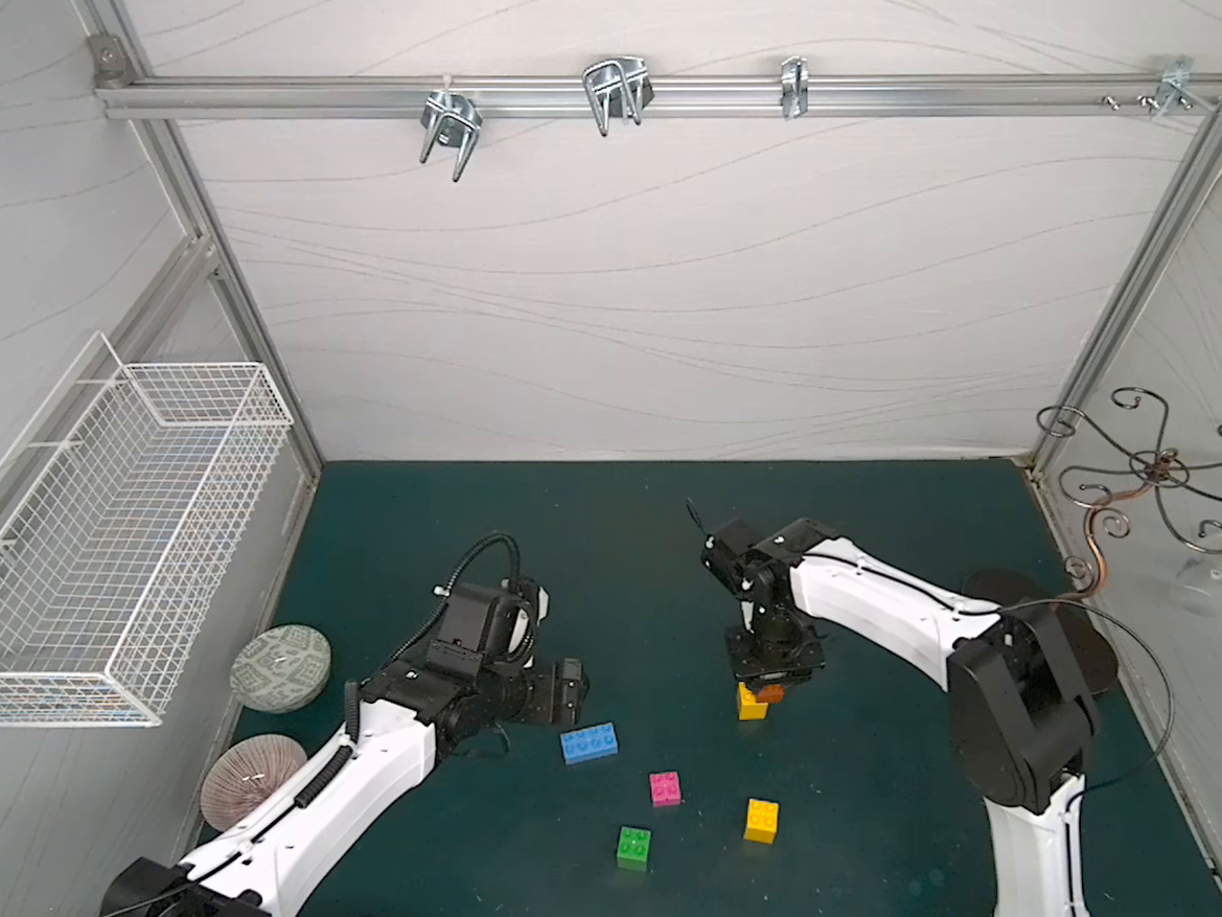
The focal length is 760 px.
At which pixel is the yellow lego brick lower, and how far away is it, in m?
(762, 818), 0.835 m
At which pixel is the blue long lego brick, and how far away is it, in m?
(581, 746), 0.916 m
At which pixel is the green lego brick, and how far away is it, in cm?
(635, 844), 81.8 cm
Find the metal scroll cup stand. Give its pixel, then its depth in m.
(1114, 487), 0.816 m
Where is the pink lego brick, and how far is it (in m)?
(666, 785), 0.881 m
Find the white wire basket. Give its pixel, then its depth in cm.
(68, 581), 69.3 cm
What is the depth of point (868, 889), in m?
0.826
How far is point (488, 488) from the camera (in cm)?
120.8
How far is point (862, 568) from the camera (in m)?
0.645
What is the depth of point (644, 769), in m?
0.908
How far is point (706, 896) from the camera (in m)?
0.821
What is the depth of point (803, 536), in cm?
71.2
